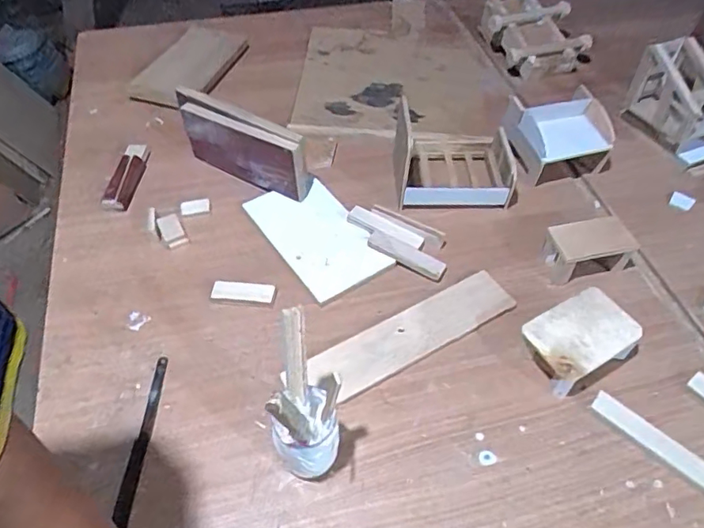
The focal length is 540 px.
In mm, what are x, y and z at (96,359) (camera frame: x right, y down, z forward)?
(-301, 112, 637)

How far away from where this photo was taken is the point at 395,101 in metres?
0.975

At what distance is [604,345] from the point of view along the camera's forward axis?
60.8cm

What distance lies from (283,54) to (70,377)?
2.224 ft

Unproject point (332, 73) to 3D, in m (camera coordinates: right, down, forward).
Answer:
(-0.035, -0.347, 0.982)

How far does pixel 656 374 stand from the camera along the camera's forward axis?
0.643 m

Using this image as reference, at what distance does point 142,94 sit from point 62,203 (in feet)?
0.822

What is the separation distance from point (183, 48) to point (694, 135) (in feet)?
2.955

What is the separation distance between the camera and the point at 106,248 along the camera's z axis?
2.431 ft

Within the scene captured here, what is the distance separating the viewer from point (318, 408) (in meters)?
0.538

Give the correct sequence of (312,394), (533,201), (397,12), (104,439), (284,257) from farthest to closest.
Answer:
(397,12) → (533,201) → (284,257) → (104,439) → (312,394)

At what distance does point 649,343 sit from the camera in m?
0.668

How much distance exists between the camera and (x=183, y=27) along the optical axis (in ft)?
3.477

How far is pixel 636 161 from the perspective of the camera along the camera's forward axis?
0.885 meters

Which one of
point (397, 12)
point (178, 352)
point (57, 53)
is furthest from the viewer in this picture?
point (57, 53)

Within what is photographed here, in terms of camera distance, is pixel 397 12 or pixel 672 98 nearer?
pixel 672 98

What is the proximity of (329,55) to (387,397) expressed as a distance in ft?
2.190

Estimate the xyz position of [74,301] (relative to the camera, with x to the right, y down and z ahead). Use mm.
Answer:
(-353, 48, 689)

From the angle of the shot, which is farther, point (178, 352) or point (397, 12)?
point (397, 12)

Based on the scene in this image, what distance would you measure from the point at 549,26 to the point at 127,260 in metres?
0.863

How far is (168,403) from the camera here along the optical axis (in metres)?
0.605

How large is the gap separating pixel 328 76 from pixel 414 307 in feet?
1.645

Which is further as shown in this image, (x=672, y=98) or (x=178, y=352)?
(x=672, y=98)
